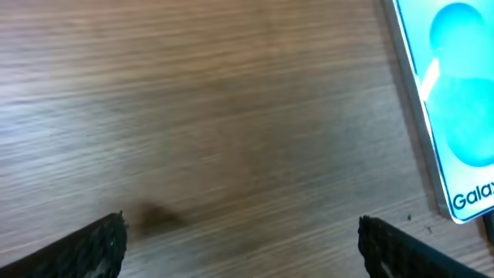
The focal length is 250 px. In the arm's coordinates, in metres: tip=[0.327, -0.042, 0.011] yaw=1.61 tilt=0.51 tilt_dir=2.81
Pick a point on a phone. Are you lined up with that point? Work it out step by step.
Phone: pixel (441, 29)
Spot straight below the gripper: (235, 211)
Offset right in the picture ≈ 0.114 m
Offset up in the picture ≈ 0.097 m
Picture right, in the arm's axes = (cos(yaw), sin(yaw)) = (cos(1.61), sin(1.61)) = (-0.039, 0.999)
Picture up, in the arm's axes = (-sin(yaw), cos(yaw)) = (-0.999, -0.039)
Move = offset right · picture right + offset up · picture up = 0.114 · (-0.039, 0.999) + 0.097 · (-0.999, -0.039) = (-0.101, 0.110) m
Target = tip + move = (0.327, -0.042) + (-0.101, 0.110) = (0.226, 0.068) m
Distance to move = √((-0.101)² + 0.110²) = 0.149 m
Lined up (within 0.02 m)? 0.149 ≥ 0.02, so no
